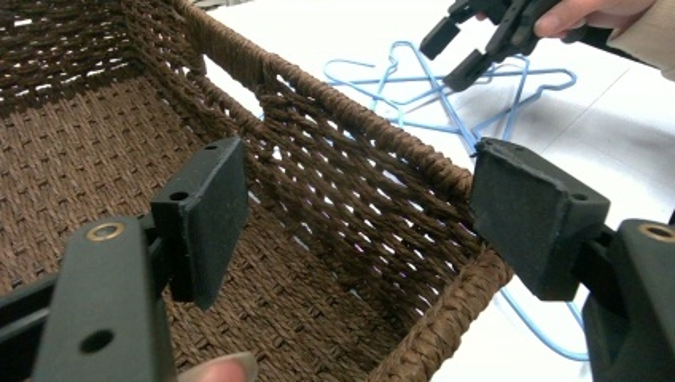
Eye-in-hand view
Prompt: distance camera the woven wall at (358, 134)
Answer in a sentence.
Response: I'd estimate 15.6 centimeters.

Prompt: Check whether the distance from the camera to the surface at (607, 309) is below 15 centimeters. Answer yes or no.
Response: Yes.

Prompt: Is the surface at (390, 37) more in the foreground than the surface at (647, 362)? Answer yes or no.
Response: No.

Prompt: Could you estimate how far the surface at (166, 274) is from the camera? Answer in a sentence.
Response: Its depth is about 7.7 centimeters.

Prompt: I need the actual distance from the surface at (137, 288) to the woven wall at (358, 134), not the on-screen one. Tell me briefly.
Response: approx 11.5 centimeters

Prompt: From the camera, how far is the surface at (26, 112)? Tell me briefly.
Response: Maybe 29.3 centimeters.

Prompt: How much distance separates the camera from the surface at (137, 288)? Answer in a sentence.
Response: That's 5.8 centimeters.

